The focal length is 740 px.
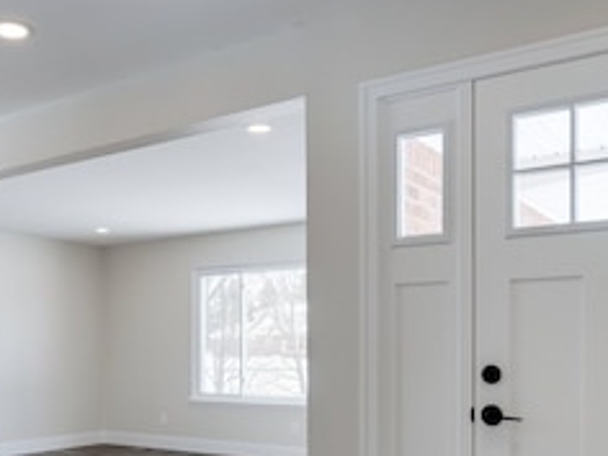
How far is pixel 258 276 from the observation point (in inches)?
328

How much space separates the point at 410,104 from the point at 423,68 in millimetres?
136

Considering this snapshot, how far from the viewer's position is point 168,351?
338 inches

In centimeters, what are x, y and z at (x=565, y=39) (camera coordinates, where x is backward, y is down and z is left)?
(-281, -61, -87)

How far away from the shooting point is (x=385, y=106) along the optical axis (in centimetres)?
313

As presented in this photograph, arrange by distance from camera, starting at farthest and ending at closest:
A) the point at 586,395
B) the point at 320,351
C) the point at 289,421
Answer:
the point at 289,421 > the point at 320,351 > the point at 586,395

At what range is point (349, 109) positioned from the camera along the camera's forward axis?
317 cm

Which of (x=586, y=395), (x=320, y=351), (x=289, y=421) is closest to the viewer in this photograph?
(x=586, y=395)

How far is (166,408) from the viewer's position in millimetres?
8511

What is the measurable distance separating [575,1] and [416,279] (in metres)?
1.07

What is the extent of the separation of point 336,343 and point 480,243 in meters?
0.68

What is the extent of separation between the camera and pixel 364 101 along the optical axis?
3.13 meters

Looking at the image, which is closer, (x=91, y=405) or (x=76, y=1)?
(x=76, y=1)

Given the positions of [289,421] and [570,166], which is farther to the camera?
[289,421]

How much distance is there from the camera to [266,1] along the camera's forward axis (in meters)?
3.05

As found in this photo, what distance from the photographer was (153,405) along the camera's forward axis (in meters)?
8.61

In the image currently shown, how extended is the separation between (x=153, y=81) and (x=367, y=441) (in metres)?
2.01

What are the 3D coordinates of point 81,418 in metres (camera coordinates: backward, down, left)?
(-8.69, 2.36, 2.78)

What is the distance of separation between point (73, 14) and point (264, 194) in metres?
3.52

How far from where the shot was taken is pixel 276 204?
6963mm

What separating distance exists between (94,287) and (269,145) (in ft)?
16.4

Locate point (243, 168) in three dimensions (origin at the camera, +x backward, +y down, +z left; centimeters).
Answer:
(-554, -41, 47)
